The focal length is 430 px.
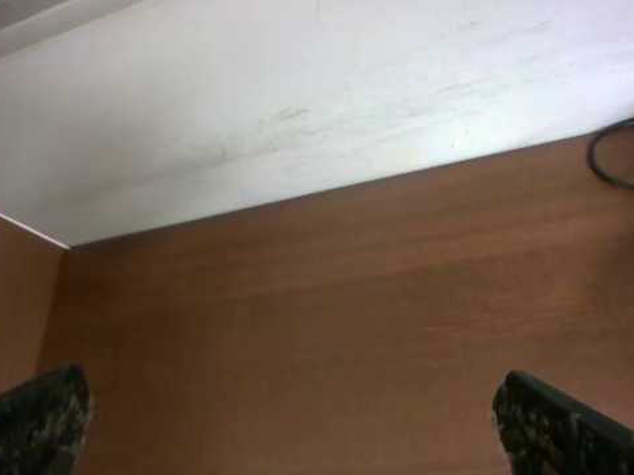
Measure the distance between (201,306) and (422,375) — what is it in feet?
1.108

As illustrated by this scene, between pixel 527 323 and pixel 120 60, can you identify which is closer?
pixel 120 60

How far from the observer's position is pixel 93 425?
61.9 cm

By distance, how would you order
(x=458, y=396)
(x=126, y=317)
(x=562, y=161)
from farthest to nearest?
(x=126, y=317), (x=562, y=161), (x=458, y=396)

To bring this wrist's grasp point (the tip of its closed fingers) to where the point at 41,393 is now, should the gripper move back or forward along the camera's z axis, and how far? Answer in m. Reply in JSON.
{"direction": "back", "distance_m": 0.020}

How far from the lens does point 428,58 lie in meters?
0.463

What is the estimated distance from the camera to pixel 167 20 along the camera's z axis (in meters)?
0.404

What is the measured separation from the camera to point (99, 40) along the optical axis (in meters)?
0.418

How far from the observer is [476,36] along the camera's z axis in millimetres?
441

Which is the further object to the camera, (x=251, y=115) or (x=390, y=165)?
(x=390, y=165)

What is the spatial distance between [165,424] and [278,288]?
244 millimetres

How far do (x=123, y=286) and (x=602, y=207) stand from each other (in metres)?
0.717

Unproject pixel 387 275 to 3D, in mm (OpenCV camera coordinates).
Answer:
(95, 51, 584)

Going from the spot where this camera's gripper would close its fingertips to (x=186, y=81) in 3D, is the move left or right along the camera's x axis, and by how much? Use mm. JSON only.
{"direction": "left", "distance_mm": 140}

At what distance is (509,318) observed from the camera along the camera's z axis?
51.4 cm

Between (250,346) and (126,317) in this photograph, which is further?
(126,317)

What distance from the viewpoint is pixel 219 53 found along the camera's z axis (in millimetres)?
441

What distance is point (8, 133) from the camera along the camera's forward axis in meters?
0.526

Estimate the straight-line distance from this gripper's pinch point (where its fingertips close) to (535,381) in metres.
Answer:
0.050

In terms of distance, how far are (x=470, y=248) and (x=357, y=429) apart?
269 millimetres

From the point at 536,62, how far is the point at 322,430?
49.0cm

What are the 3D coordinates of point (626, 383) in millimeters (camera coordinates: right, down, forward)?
(322, 152, 453)

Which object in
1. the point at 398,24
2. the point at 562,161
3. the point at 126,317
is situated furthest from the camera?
the point at 126,317

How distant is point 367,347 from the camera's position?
54.9 cm

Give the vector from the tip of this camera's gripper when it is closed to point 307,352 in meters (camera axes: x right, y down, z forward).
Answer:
(-0.010, 0.120, 0.476)

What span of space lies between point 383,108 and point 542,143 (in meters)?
0.242

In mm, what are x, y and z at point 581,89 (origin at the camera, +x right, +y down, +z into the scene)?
(314, -176, 516)
